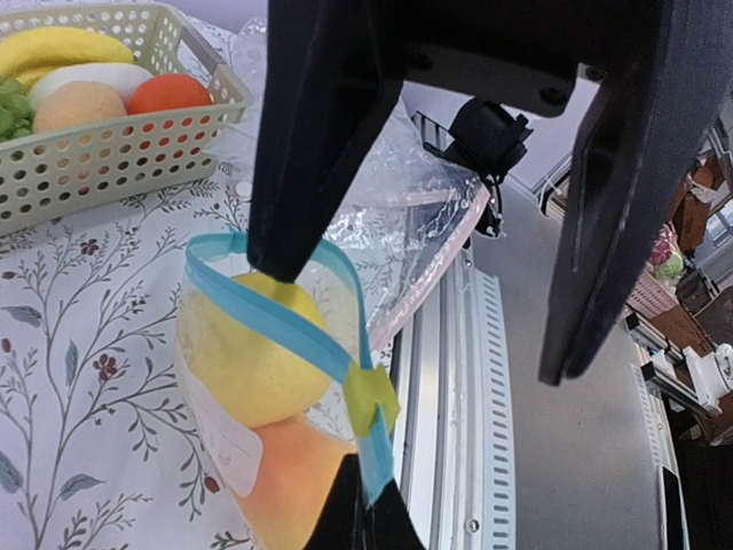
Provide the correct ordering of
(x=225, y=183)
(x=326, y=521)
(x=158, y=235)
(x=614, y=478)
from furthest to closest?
(x=614, y=478) > (x=225, y=183) > (x=158, y=235) > (x=326, y=521)

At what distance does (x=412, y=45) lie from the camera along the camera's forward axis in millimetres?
99

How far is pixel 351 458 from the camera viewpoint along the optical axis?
0.284 feet

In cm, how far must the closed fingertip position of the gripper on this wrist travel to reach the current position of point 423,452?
19.5

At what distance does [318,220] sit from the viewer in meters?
0.081

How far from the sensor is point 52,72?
224mm

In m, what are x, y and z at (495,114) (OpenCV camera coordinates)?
(0.146, -0.172, 0.392)

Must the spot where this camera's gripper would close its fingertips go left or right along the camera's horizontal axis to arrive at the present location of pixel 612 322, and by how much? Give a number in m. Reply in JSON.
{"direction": "right", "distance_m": 0.040}

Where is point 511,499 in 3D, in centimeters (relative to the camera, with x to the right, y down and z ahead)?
(12.4, 19.2, 27.3)

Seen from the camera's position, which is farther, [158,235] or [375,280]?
[375,280]

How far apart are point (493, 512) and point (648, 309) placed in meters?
0.666

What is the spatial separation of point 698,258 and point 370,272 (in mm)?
5017

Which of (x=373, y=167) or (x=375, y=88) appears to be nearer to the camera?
(x=375, y=88)

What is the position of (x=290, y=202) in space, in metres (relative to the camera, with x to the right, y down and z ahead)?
(-0.013, -0.012, 0.068)

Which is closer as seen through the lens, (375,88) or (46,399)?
(375,88)

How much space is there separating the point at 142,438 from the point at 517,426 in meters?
0.308

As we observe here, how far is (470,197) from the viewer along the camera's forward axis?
393 mm

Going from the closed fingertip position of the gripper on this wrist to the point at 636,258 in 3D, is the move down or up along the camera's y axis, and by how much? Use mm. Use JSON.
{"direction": "up", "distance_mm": 53}

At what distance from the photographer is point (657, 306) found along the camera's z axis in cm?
66.9

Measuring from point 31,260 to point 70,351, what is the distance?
72mm

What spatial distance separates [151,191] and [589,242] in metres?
0.305

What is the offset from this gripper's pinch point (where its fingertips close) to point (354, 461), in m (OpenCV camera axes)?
(-0.002, -0.006, -0.008)

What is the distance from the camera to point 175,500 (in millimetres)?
169

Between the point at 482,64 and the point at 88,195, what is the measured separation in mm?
260

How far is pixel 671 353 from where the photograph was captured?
25.39 inches

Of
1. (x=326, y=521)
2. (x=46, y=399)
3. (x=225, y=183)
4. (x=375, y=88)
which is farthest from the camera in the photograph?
(x=225, y=183)

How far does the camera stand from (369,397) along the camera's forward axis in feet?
0.264
